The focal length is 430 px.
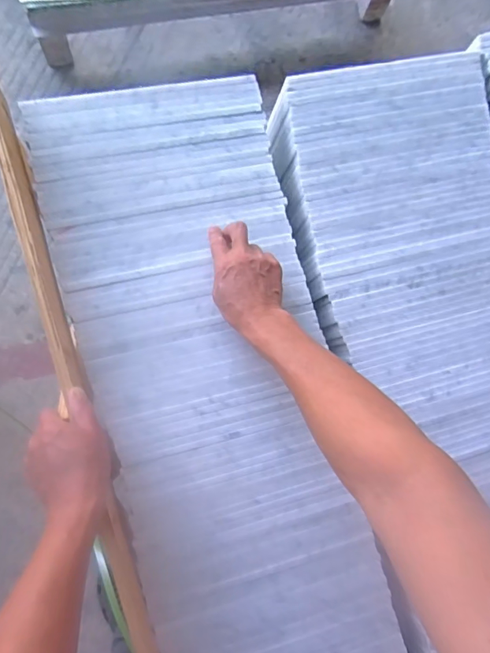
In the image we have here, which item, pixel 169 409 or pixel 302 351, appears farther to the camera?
pixel 169 409

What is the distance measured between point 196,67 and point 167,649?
1595 millimetres

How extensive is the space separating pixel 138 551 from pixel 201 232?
1.361ft

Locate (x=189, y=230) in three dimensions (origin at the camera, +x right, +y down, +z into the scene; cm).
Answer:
(-7.3, -11.5, 58.4)

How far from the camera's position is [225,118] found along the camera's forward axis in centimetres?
62.5

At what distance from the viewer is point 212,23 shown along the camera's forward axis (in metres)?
1.485

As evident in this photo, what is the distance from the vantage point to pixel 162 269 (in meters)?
0.568

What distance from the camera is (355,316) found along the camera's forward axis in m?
0.601

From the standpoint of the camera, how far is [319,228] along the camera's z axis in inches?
24.46

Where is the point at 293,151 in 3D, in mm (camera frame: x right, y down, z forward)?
(66, -232, 643)

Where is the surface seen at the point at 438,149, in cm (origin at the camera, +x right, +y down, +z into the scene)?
(28.2, -24.7, 67.8)

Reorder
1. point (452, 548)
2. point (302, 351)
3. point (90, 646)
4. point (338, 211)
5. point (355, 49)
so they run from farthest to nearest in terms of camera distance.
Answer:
point (355, 49), point (90, 646), point (338, 211), point (302, 351), point (452, 548)

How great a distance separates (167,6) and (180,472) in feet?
4.442

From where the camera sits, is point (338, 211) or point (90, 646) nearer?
point (338, 211)

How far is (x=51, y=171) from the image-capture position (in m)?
0.568

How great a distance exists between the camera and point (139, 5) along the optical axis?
131.9 cm

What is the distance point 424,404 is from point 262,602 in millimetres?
343

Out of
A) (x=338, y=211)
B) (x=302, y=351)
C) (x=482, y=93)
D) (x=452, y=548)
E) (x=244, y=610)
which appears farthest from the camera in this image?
(x=482, y=93)

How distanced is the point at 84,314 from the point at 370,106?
49.3 centimetres

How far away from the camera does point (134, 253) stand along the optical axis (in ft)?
1.856

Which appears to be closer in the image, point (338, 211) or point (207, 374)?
point (207, 374)

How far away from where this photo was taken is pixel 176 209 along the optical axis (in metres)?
0.588

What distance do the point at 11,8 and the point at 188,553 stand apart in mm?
1663
